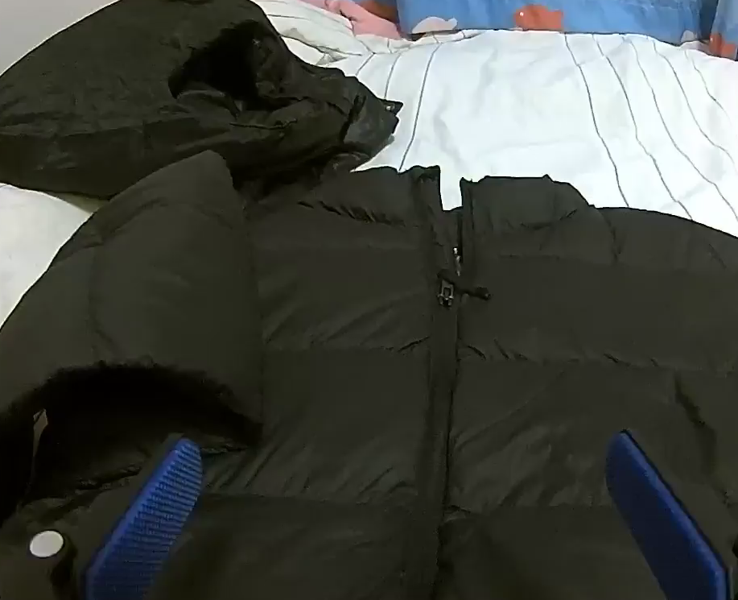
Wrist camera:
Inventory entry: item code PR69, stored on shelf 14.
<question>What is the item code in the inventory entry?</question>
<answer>The item code is PR69.</answer>
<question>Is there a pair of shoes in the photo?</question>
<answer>No, there are no shoes.</answer>
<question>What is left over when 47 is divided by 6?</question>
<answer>The remainder is 5, because 6 times 7 is 42.</answer>
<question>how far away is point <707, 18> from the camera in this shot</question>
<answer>around 28.5 inches</answer>
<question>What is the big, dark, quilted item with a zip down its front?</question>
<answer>It is a padded puffer jacket.</answer>
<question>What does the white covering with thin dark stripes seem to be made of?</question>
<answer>Fabric, maybe cotton</answer>
